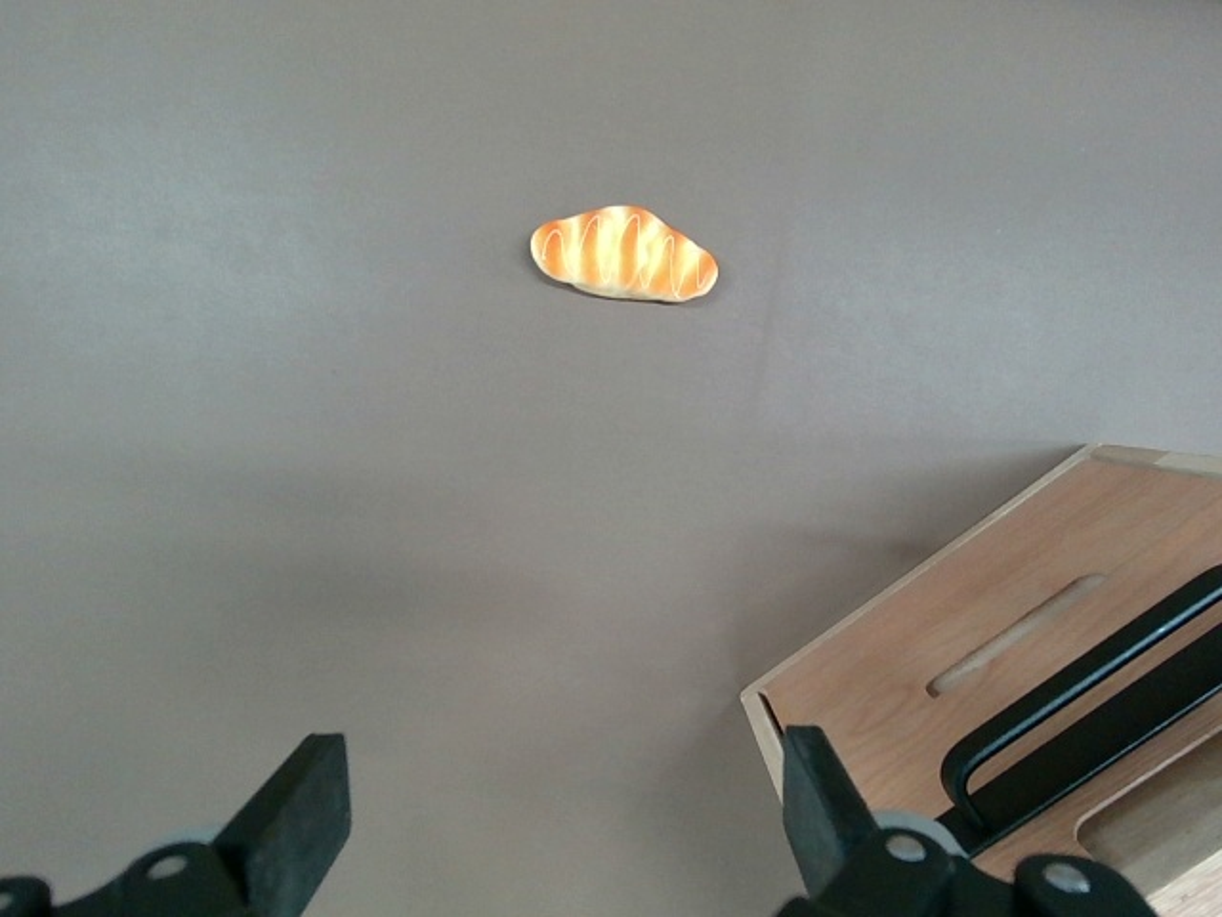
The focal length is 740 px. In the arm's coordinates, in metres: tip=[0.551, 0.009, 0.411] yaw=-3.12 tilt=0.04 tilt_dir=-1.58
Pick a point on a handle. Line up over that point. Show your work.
Handle: at (1089, 723)
Spot straight below the gripper: (596, 474)
Gap right in the picture ~ 0.217 m
Gap up in the picture ~ -0.080 m
Picture right, in the arm's axes = (cos(yaw), sin(yaw)) = (cos(-3.12), sin(-3.12)) = (-1.000, -0.022)
Picture up, in the arm's axes = (-sin(yaw), cos(yaw)) = (0.022, -1.000)
Move = gap right * picture right + gap up * picture up = 0.217 * (-1.000, -0.022) + (-0.080) * (0.022, -1.000) = (-0.219, 0.075) m
Goal = tip + move = (0.551, 0.009) + (-0.219, 0.075) = (0.332, 0.084) m
Length of the move = sqrt((-0.219)**2 + 0.075**2) = 0.231 m
Lined up before the move (within 0.02 m)? 0.231 >= 0.02, so no
